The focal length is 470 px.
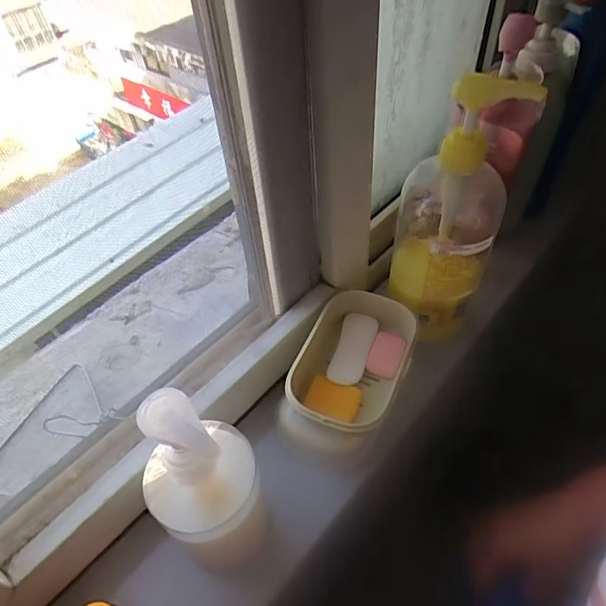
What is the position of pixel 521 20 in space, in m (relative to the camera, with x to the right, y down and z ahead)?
(0.184, -0.237, 0.397)

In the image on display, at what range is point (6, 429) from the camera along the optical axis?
494 millimetres

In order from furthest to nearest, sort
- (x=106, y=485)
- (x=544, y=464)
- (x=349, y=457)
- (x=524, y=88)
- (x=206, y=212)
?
1. (x=544, y=464)
2. (x=206, y=212)
3. (x=349, y=457)
4. (x=106, y=485)
5. (x=524, y=88)

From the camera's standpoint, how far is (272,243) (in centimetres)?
38.6

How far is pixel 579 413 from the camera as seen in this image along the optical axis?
84.9 centimetres

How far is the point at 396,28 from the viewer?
1.275 feet

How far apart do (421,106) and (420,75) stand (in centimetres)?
5.9

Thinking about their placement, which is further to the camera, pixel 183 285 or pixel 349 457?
pixel 183 285

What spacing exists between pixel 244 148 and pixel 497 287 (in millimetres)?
364

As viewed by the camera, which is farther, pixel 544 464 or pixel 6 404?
pixel 544 464

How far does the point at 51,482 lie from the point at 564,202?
63.7cm

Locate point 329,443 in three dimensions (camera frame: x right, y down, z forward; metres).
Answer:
(0.022, 0.117, 0.396)

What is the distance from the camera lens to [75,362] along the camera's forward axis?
54.4 cm

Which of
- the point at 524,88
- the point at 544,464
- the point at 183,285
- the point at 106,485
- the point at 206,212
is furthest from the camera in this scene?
the point at 544,464

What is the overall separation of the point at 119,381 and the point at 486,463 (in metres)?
0.749

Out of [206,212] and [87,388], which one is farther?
[206,212]

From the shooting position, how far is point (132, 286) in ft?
2.075

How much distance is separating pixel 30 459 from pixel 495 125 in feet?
1.755

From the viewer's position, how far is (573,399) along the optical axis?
0.838 m

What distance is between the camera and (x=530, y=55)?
0.432 meters

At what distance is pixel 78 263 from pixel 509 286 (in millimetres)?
633

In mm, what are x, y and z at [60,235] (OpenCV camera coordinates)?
(-421, -118, 820)

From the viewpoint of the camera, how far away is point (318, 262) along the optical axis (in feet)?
1.521
